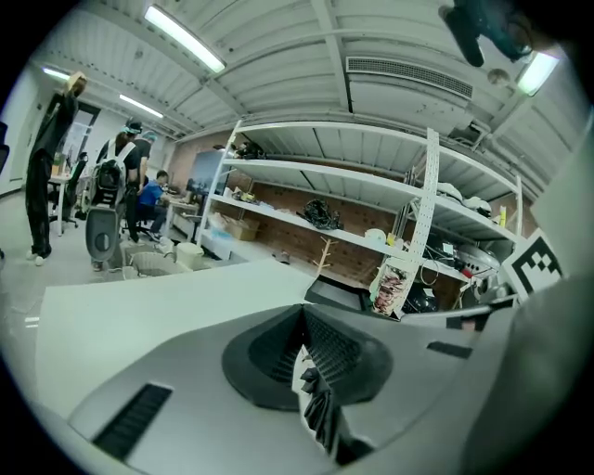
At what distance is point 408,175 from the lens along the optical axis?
1195 millimetres

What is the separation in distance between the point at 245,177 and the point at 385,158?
1.937 metres

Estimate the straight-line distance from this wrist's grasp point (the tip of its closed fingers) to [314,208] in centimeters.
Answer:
94.3

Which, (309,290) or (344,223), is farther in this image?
(344,223)

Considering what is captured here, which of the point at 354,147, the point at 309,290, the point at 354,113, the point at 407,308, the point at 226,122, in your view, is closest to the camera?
the point at 309,290

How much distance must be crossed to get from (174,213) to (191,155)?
162.0 centimetres

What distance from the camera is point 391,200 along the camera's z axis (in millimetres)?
1086

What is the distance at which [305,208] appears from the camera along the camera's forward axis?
0.992 metres

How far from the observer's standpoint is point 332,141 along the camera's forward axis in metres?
1.190

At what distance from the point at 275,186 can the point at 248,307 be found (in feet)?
5.874

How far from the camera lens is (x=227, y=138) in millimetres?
2368

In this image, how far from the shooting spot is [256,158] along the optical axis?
1.236 m

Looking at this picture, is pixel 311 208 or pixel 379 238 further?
pixel 311 208

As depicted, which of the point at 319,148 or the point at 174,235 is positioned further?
the point at 174,235

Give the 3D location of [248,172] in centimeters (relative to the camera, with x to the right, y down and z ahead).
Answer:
(-62.5, -79.5, 155.4)

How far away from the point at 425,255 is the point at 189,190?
3.138m

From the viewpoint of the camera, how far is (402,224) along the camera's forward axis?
1.235m

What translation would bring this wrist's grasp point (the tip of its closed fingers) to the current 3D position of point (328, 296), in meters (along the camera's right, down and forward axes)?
(0.095, 0.162, 0.374)

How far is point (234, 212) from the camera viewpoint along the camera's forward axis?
204.6 centimetres

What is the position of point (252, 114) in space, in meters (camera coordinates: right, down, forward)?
(-0.851, -2.234, 1.990)

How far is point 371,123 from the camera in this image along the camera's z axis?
1.372 metres

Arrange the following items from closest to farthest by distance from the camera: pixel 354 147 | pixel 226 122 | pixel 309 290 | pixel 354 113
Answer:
pixel 309 290
pixel 354 147
pixel 354 113
pixel 226 122

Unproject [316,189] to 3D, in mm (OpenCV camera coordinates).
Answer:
(190, -564, 1596)

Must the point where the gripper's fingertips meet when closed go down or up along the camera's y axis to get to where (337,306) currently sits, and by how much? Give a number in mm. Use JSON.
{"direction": "down", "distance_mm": 153}

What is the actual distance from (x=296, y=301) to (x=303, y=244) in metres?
1.294

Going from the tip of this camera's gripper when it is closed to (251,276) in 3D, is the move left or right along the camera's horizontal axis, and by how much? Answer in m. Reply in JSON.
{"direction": "left", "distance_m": 0.174}

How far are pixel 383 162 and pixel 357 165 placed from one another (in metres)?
0.299
